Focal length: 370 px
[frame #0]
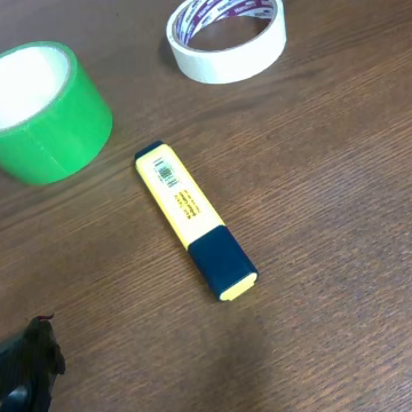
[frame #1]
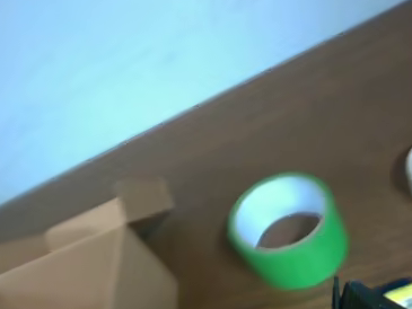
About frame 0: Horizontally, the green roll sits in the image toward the left.
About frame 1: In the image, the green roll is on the right.
